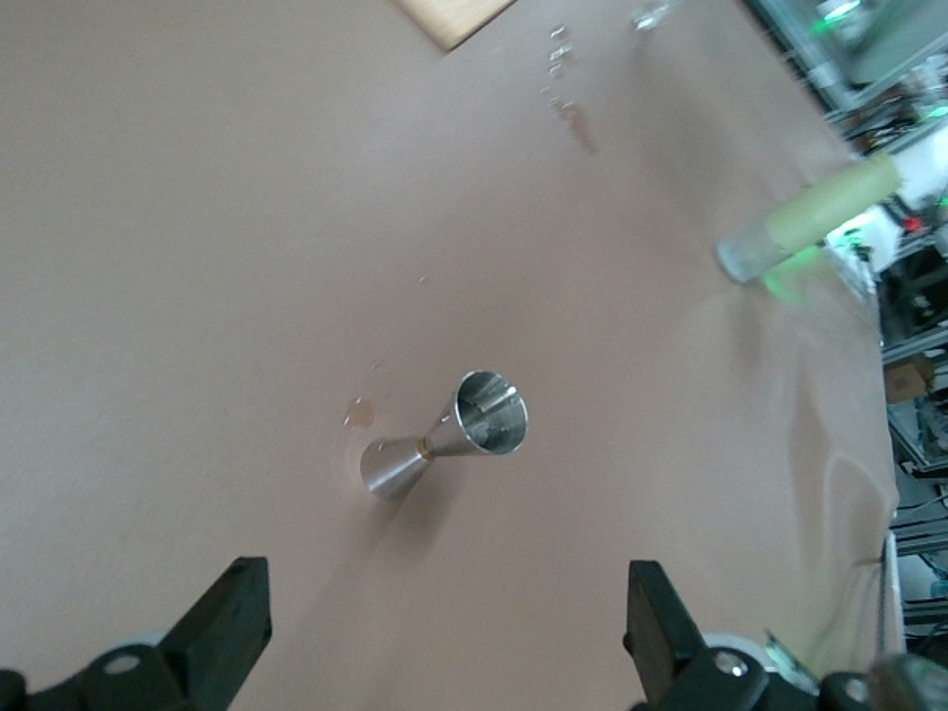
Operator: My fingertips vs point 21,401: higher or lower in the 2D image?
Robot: lower
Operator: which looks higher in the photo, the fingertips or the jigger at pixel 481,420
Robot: the jigger at pixel 481,420
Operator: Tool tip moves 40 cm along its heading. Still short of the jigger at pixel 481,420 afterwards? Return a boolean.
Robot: false
